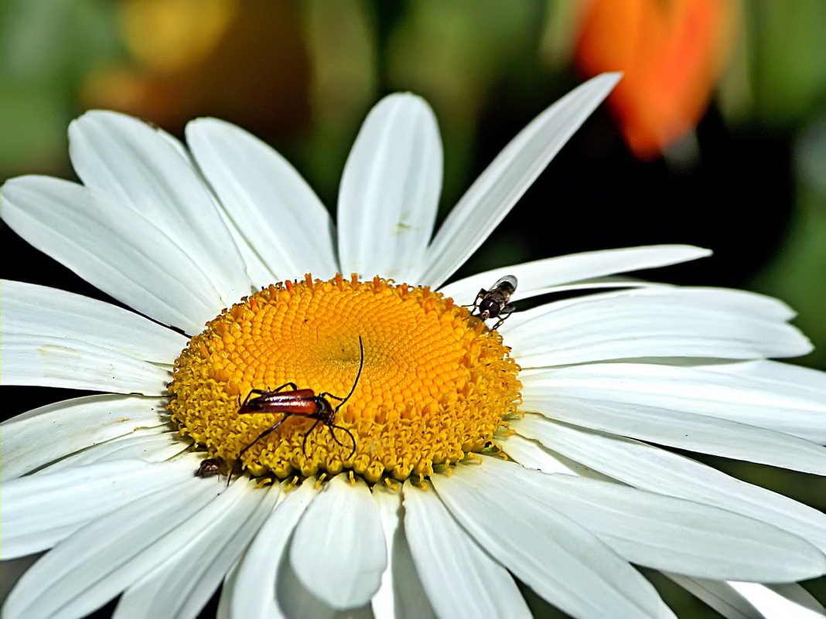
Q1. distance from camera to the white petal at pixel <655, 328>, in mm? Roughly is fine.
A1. 115

